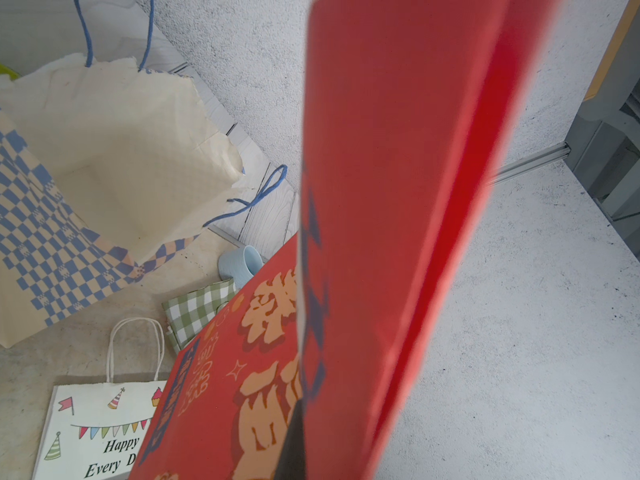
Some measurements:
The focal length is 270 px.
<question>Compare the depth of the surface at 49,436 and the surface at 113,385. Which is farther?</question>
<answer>The surface at 113,385.</answer>
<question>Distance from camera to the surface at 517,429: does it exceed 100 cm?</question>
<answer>No.</answer>
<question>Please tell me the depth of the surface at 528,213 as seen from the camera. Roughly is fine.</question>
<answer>Approx. 74 cm.</answer>
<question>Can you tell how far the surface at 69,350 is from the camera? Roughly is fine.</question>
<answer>Approx. 36 cm.</answer>
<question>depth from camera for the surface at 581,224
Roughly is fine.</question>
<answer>Approx. 69 cm.</answer>
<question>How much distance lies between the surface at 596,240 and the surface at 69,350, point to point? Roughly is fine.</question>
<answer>Approx. 106 cm.</answer>
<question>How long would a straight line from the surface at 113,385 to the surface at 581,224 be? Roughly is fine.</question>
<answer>Approx. 103 cm.</answer>
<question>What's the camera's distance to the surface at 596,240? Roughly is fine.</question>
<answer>Approx. 67 cm.</answer>
